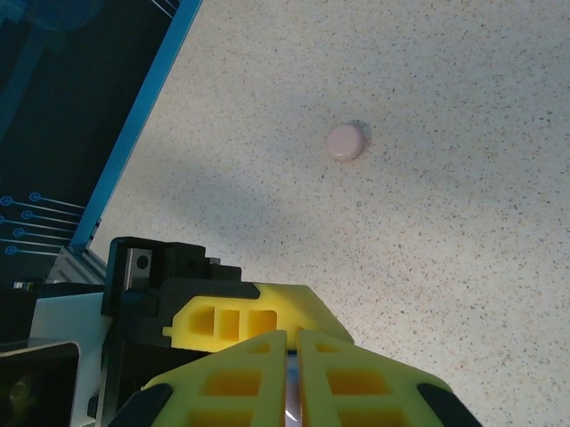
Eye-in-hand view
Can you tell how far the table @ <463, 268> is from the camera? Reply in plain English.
Seen from the camera, the table @ <463, 268> lies at a depth of 37 centimetres.
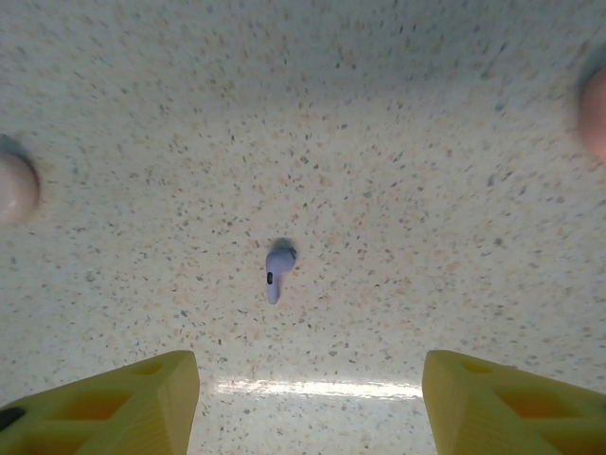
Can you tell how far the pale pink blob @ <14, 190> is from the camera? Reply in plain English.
Seen from the camera, the pale pink blob @ <14, 190> lies at a depth of 23 centimetres.
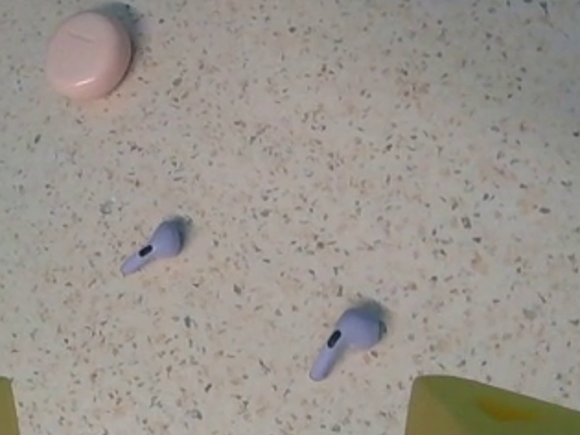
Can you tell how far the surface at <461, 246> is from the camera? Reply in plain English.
Seen from the camera, the surface at <461, 246> lies at a depth of 29 centimetres.
